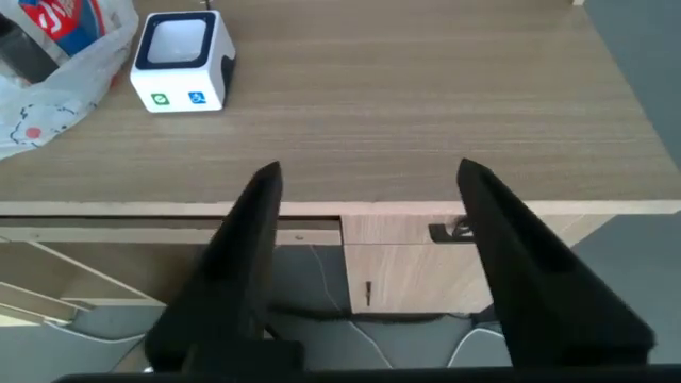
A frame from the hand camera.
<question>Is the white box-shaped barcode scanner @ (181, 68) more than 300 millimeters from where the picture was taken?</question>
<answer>yep</answer>
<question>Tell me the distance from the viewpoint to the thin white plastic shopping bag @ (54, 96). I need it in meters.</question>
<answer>0.395 meters</answer>
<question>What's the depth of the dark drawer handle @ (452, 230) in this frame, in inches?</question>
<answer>17.2 inches</answer>
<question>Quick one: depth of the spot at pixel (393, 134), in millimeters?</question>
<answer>416 millimeters</answer>
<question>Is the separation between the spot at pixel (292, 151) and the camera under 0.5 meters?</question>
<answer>yep</answer>
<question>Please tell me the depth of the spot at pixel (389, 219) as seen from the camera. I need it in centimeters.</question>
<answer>42.5 centimeters</answer>
